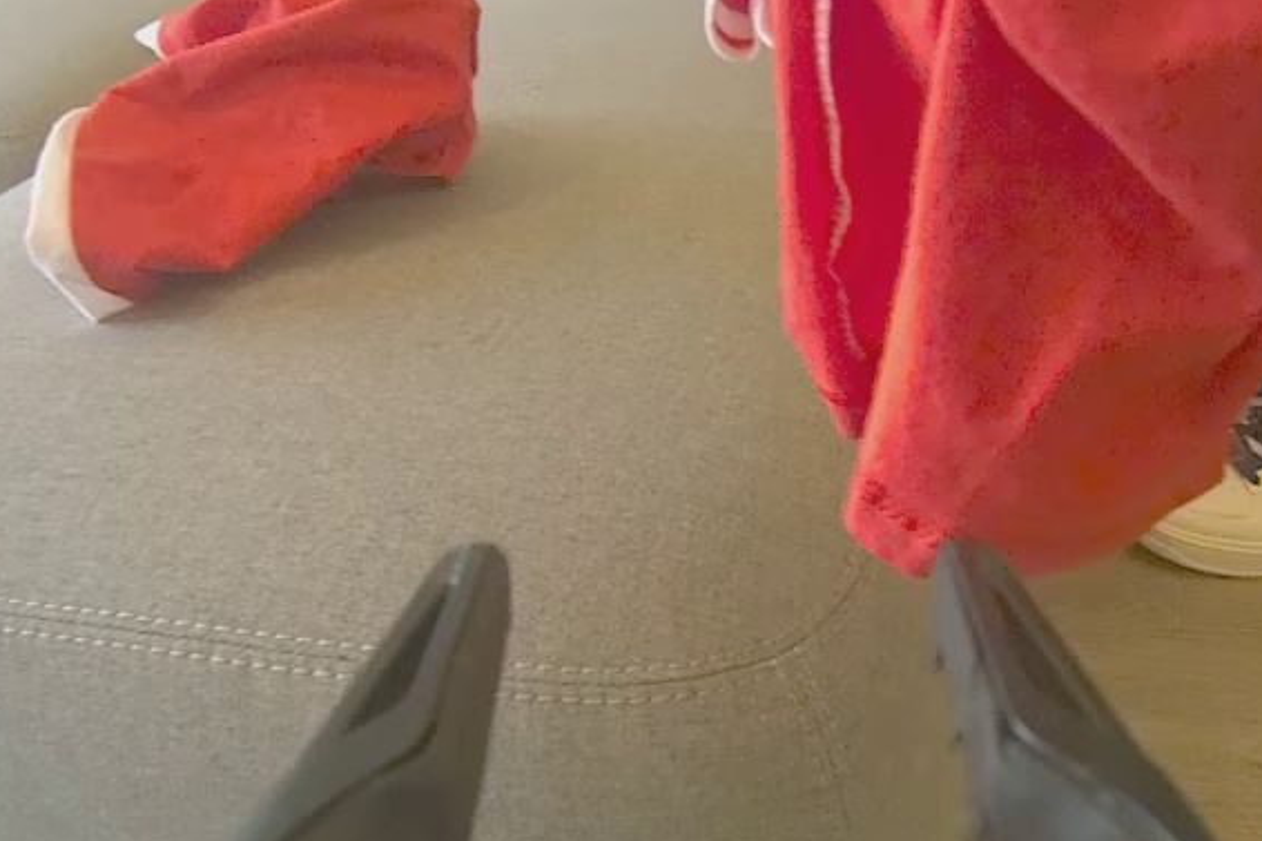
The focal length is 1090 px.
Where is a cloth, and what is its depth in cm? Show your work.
Location: (306, 90)
Opposite edges: (30, 208), (475, 25)
Size in pixels = √((475 − 30)² + (208 − 25)²) = 481 px
Real size ≈ 18.7 cm
Distance from the camera = focal length × real size ÷ size in pixels = 1090 × 18.7 ÷ 481 = 42.4 cm
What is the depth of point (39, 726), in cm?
33.7
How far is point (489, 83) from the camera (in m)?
0.630
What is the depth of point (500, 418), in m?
0.370
